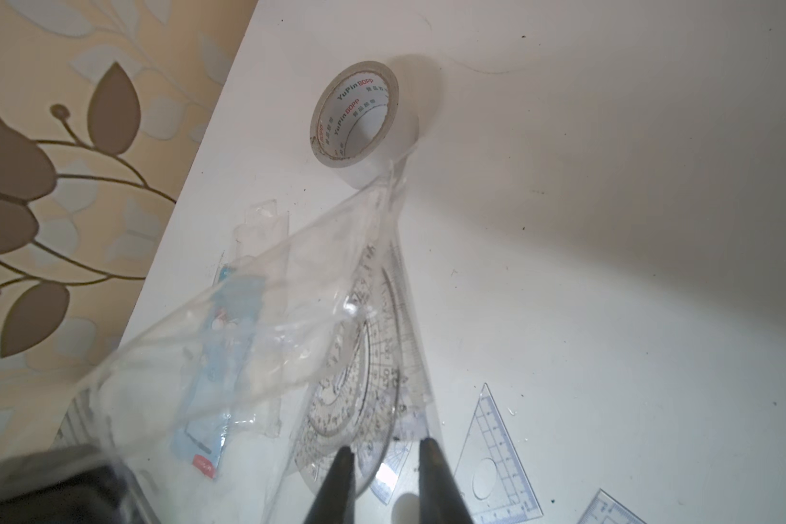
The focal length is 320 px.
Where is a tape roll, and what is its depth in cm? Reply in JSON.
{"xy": [364, 120], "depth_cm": 34.4}
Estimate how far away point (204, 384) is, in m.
0.381
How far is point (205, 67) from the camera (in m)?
0.521
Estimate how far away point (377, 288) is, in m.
0.298
